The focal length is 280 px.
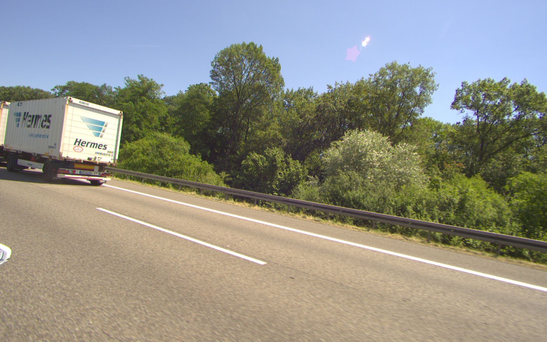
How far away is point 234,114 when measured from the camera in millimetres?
47470

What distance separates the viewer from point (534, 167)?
29.6m

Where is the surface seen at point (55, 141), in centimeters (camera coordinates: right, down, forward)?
(-984, -159, 1262)

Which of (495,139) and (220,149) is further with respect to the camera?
(220,149)

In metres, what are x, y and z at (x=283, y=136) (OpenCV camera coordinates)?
(1.35, -6.58, 44.99)

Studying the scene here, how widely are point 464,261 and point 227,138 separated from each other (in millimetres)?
50953

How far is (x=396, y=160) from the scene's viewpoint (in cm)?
1690

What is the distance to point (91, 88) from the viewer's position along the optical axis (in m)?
76.6

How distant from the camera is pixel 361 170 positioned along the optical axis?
18642 mm

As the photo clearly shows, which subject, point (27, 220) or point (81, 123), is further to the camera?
point (81, 123)

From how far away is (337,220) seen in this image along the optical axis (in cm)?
1443

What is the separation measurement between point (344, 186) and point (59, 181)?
535 inches

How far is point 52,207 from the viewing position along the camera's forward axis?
7547mm

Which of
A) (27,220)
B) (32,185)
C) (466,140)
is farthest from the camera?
(466,140)

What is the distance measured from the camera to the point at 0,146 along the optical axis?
16641 mm

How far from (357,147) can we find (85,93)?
81.5m

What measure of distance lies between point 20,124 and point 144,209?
11.7 metres

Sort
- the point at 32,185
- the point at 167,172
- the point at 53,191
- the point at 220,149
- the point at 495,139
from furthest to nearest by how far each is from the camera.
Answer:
the point at 220,149 → the point at 495,139 → the point at 167,172 → the point at 32,185 → the point at 53,191

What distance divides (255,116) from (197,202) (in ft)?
120

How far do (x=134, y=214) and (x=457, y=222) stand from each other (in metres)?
12.6

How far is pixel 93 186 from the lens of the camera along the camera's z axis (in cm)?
1436

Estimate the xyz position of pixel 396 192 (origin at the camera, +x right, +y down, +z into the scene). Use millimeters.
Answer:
(6263, 703, 14507)

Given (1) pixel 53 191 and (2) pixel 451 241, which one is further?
(2) pixel 451 241
